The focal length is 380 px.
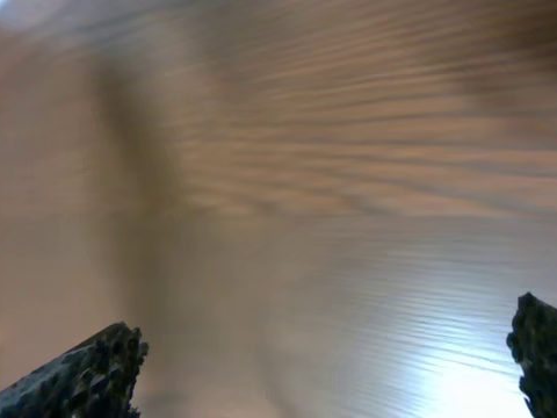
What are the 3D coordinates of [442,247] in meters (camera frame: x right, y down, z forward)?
(0.098, 0.023, 0.218)

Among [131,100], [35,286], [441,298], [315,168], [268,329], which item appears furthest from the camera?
[35,286]

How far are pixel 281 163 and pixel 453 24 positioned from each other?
0.485ft

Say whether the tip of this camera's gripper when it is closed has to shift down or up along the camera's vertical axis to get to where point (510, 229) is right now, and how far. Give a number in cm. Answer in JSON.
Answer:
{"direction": "up", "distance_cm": 2.3}

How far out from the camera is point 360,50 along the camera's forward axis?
0.248m

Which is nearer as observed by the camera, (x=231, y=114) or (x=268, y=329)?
(x=268, y=329)

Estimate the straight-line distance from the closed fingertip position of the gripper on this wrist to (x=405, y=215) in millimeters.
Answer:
158

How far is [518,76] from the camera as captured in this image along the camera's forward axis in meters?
0.190

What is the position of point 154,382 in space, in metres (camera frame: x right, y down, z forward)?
(-0.128, 0.181, 0.404)

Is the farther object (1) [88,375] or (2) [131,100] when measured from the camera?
(2) [131,100]

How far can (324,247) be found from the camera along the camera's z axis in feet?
0.887

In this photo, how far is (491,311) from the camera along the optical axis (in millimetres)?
202

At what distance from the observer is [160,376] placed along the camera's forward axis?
39.8cm

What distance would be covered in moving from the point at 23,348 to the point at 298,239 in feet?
1.863

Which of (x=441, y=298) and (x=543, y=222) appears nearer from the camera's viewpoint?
(x=543, y=222)

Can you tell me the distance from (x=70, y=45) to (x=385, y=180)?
0.471 metres

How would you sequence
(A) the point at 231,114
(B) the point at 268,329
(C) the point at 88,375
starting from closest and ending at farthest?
(C) the point at 88,375 → (B) the point at 268,329 → (A) the point at 231,114

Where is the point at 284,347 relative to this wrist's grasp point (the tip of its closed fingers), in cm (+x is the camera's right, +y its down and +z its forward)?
(-0.2, 7.4, 20.0)

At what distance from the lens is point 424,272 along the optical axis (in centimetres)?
22.5

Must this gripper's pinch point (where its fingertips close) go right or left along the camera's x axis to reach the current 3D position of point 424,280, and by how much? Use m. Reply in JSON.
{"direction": "right", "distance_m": 0.082}

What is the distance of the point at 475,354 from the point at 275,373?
156 mm

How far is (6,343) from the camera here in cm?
66.7

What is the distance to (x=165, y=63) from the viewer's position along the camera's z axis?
38.1 cm

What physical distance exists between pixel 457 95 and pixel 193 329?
0.299m

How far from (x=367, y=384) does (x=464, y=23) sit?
0.235 metres

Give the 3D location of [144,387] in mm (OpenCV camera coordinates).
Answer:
(-143, 191, 417)

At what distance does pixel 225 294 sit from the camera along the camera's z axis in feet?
1.098
